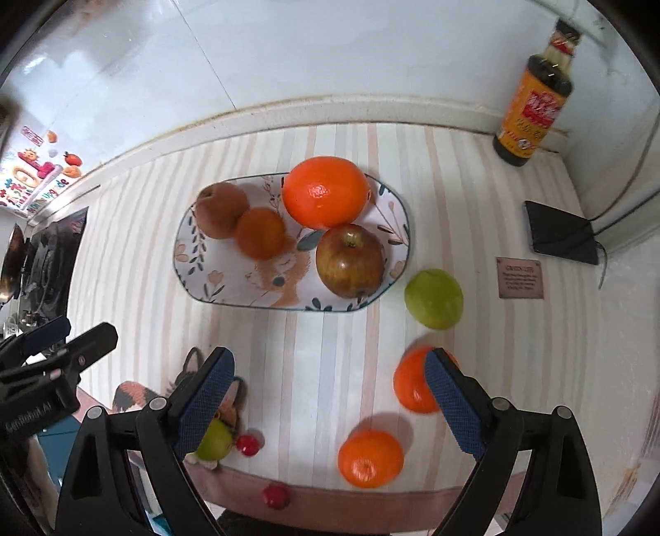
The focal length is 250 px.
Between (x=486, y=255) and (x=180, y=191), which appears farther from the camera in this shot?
(x=180, y=191)

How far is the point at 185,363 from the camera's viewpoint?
0.899 ft

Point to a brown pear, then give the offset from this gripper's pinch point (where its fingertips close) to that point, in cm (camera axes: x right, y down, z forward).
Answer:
[221,211], offset (-11.4, -10.9, 11.6)

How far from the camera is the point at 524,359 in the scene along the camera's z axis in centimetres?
22.0

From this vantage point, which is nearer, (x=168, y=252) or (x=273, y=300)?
(x=273, y=300)

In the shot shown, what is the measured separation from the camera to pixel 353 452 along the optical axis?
191 mm

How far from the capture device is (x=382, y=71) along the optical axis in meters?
0.24

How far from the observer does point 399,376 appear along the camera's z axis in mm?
210

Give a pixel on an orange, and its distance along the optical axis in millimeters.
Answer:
(409,388), 198 millimeters

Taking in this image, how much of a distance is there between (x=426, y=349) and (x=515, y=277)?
0.492ft

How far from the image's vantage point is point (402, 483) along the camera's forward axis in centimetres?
20.7

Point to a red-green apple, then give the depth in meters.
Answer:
(351, 261), 0.207 meters

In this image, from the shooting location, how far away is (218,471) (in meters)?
0.23

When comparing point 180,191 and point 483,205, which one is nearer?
point 483,205

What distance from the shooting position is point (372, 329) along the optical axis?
0.836 ft

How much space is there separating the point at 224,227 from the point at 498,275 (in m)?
0.31

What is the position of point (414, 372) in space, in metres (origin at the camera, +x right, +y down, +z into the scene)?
(0.074, 0.078, 0.199)

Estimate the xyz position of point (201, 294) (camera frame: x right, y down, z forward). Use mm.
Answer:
(-144, 16, 266)

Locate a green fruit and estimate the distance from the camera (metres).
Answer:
(432, 298), 0.210 metres

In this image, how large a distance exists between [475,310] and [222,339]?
0.29 m

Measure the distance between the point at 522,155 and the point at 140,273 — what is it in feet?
1.92

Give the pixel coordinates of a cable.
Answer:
[605, 256]

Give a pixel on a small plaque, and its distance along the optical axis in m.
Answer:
[520,276], 0.242 m
